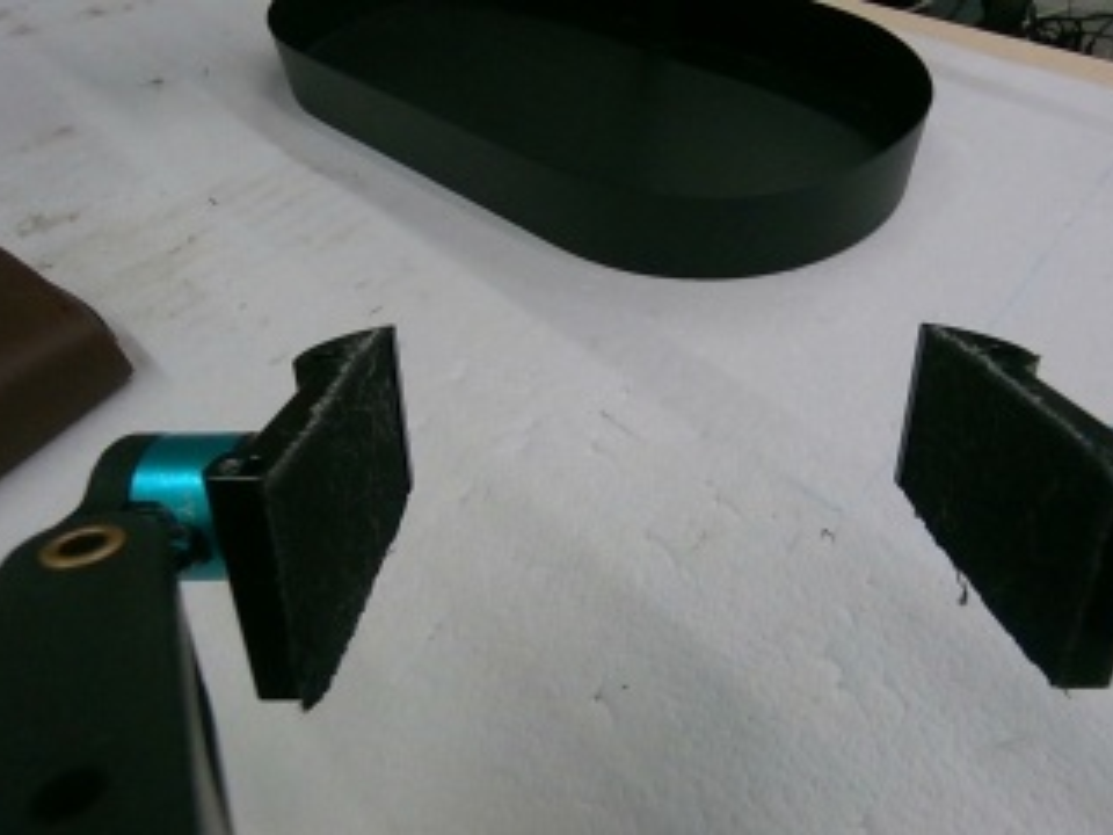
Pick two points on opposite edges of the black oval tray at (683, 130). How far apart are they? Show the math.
True size: about 20.1 cm
Opposite edges: (363, 139), (916, 139)
Size in the image = 916 - 363 = 553 px
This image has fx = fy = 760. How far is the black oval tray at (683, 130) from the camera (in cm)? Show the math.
Distance = focal length * true size / size in the image = 760 * 20.1 / 553 = 27.6 cm
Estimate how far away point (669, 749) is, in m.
0.14
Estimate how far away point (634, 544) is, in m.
0.17
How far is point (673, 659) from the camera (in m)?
0.15
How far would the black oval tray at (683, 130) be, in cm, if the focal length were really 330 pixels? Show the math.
Distance = focal length * true size / size in the image = 330 * 20.1 / 553 = 12.0 cm
